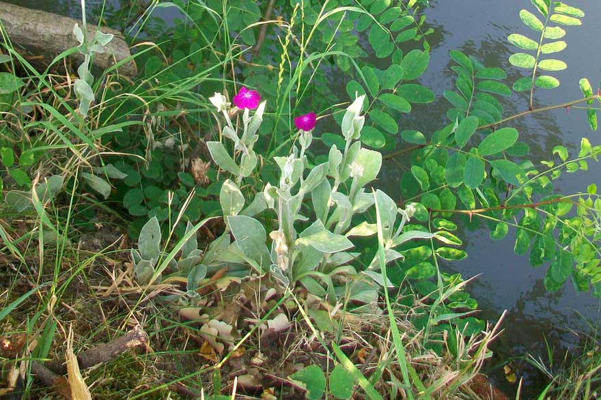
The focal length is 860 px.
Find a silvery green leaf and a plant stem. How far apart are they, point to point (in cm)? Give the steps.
Silvery green leaf: pixel (326, 241), depth ≈ 81.6 cm
Plant stem: pixel (502, 207), depth ≈ 102.4 cm
Offset across the image ≈ 21.9 cm
Depth offset = 102.4 - 81.6 = 20.8 cm
Straight-line distance = √(offset across the image² + depth offset²) = √(21.9² + 20.8²) = 30.2 cm
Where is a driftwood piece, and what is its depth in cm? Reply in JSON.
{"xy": [103, 351], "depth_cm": 76.8}
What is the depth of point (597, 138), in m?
1.376
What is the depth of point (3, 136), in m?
0.902
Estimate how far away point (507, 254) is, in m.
1.284
